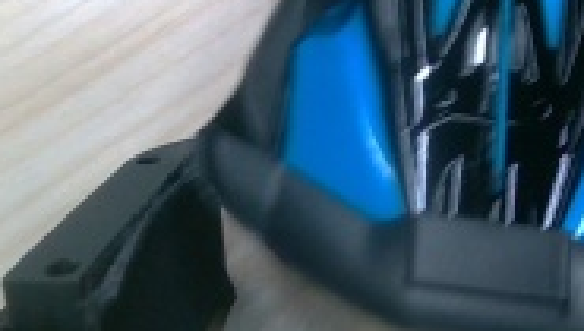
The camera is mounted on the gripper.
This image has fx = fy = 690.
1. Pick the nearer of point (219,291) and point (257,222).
point (257,222)
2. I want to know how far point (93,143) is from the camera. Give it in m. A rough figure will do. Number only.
0.12
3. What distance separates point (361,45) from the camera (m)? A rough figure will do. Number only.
0.08
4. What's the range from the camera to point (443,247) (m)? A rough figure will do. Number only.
0.07
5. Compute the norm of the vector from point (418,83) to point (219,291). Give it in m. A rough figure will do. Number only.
0.04
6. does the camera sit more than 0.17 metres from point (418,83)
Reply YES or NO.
NO
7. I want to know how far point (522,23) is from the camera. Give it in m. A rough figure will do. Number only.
0.08
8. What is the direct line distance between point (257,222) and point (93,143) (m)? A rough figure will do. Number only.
0.06
